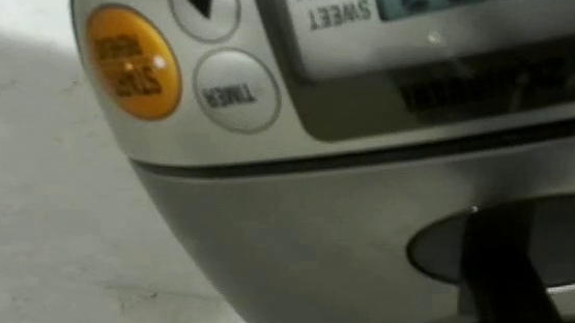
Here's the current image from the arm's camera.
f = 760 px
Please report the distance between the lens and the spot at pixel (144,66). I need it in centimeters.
16.4 cm
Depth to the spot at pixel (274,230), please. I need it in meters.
0.181 m
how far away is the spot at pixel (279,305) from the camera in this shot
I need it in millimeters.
206 mm
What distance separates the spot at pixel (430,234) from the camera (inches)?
6.6 in
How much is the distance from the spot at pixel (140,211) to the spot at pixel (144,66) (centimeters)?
44.2 cm
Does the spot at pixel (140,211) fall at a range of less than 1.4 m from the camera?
yes
